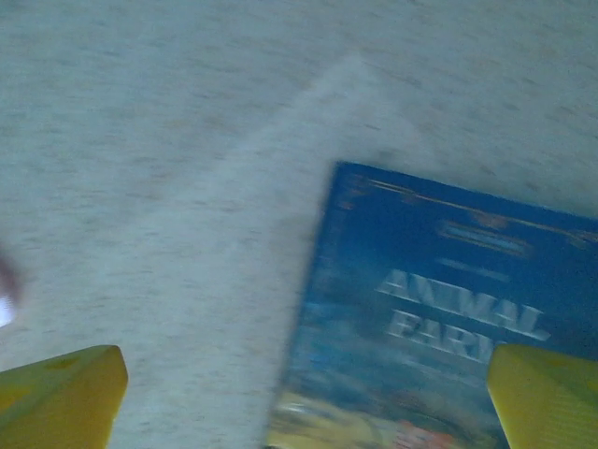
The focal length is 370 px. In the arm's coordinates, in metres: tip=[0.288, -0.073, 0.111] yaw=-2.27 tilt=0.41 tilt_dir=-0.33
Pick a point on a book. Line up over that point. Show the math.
Book: at (449, 310)
Where the gripper would land: (333, 284)
Offset right in the image ≈ 0.055 m
Offset up in the image ≈ -0.010 m
Image right, in the arm's axes = (cos(yaw), sin(yaw)) = (cos(-2.27), sin(-2.27)) = (-0.644, -0.765)
Image up, in the arm's axes = (-sin(yaw), cos(yaw)) = (0.765, -0.644)
Move = offset right × image right + offset up × image up = 0.055 × (-0.644, -0.765) + (-0.010) × (0.765, -0.644) = (-0.043, -0.036) m
Goal = tip + move = (0.288, -0.073) + (-0.043, -0.036) = (0.245, -0.109) m
Length of the move = √((-0.043)² + (-0.036)²) = 0.056 m
Lined up before moving (within 0.02 m)? 0.056 ≥ 0.02, so no
